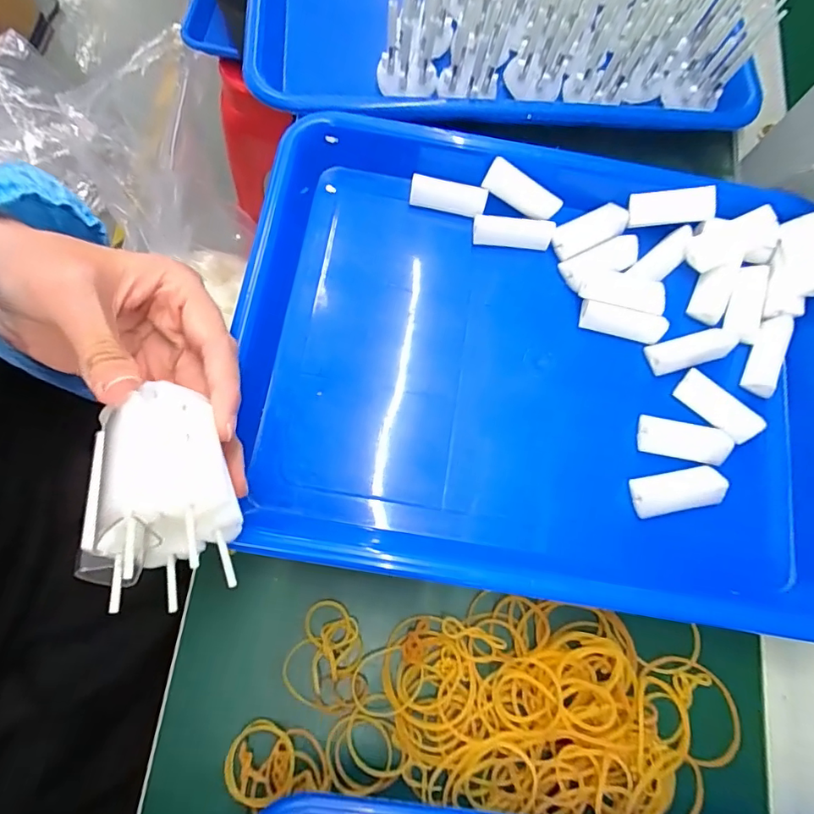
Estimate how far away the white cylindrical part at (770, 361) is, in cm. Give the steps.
Edge pixels: (784, 315), (757, 396)
Actual size ≈ 4.9 cm
Size in the image = √((784 - 757)² + (396 - 315)²) = 85 px
Focal length ≈ 500 px
Depth = focal length × actual size / size in the image = 500 × 4.9 / 85 = 28.8 cm
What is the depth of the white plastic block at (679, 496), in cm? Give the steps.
Edge pixels: (631, 500), (728, 481)
Actual size ≈ 5.2 cm
Size in the image = √((728 - 631)² + (500 - 481)²) = 99 px
Depth = focal length × actual size / size in the image = 500 × 5.2 / 99 = 26.3 cm
